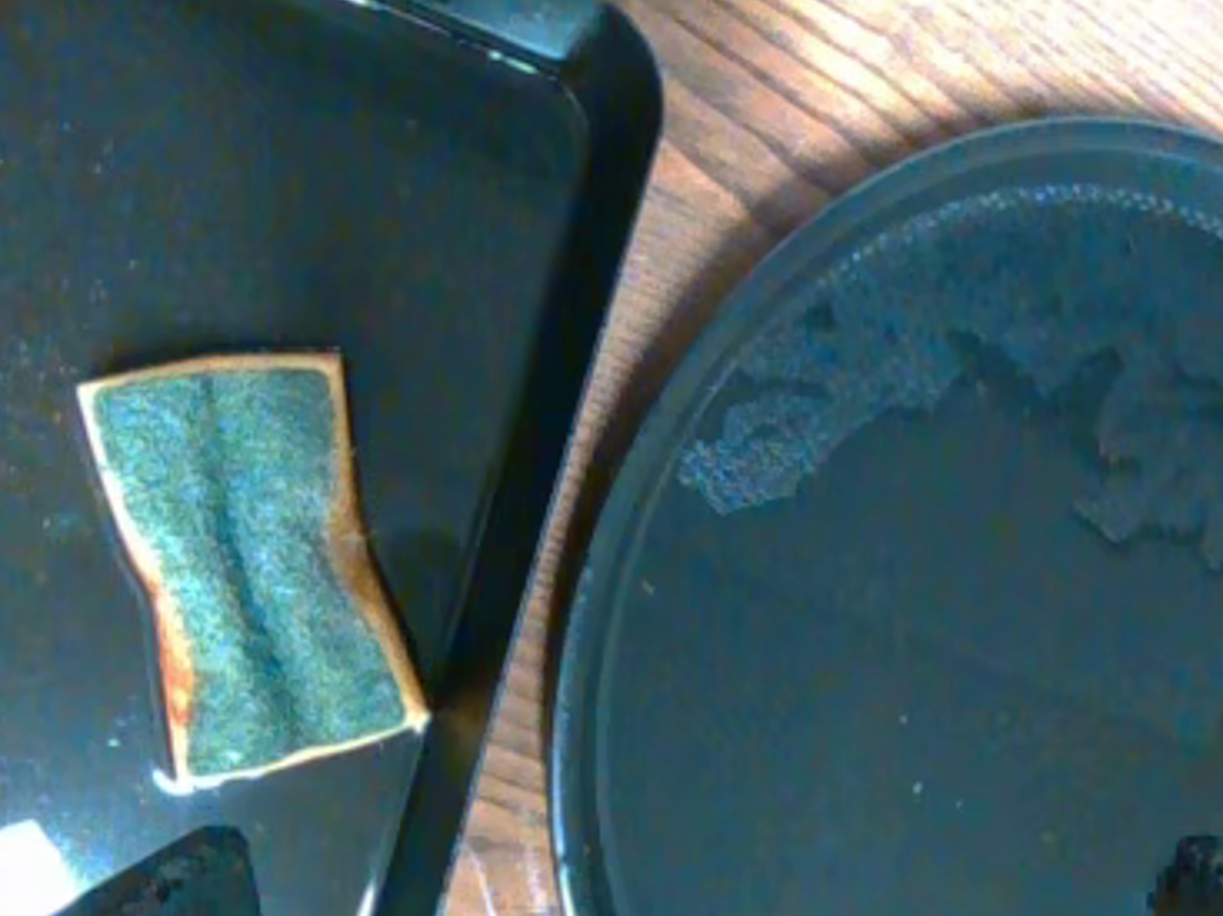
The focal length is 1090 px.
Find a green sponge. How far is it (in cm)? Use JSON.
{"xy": [221, 428], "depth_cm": 23.7}
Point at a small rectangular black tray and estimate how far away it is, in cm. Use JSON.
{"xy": [134, 138], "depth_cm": 24.6}
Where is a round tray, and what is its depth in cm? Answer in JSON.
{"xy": [1044, 594], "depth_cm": 34.2}
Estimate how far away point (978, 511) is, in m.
0.331
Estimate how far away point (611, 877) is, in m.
0.293
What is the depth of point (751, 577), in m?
0.305
